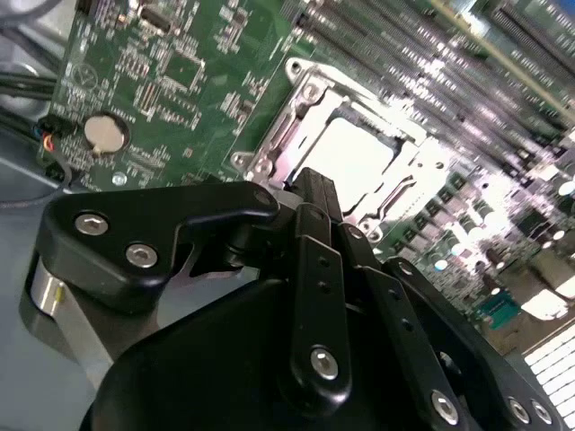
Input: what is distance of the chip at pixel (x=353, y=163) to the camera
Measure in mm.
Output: Depth: 186 millimetres.
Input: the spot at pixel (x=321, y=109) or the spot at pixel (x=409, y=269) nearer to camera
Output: the spot at pixel (x=409, y=269)
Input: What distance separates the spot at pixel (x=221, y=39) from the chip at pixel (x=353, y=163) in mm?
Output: Straight line: 88 millimetres.
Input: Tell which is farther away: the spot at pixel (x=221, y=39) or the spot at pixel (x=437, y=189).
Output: The spot at pixel (x=437, y=189) is more distant.
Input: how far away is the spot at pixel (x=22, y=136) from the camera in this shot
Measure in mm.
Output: Depth: 202 millimetres.
